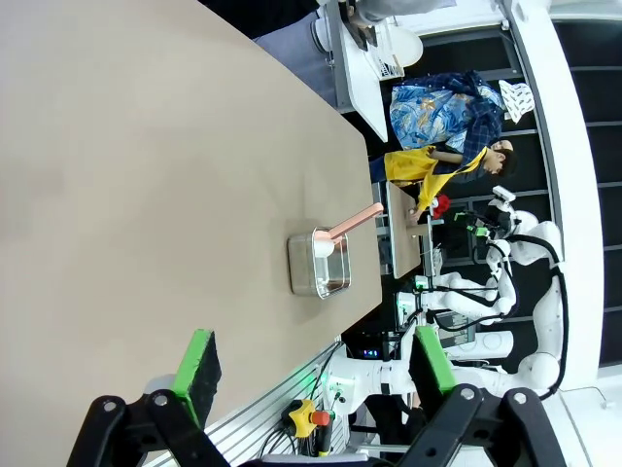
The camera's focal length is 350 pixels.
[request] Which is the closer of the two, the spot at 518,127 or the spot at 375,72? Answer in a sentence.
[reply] It's the spot at 375,72.
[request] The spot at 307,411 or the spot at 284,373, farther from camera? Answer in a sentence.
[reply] The spot at 307,411 is further.
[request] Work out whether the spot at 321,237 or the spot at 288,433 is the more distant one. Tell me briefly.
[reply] Probably the spot at 288,433.
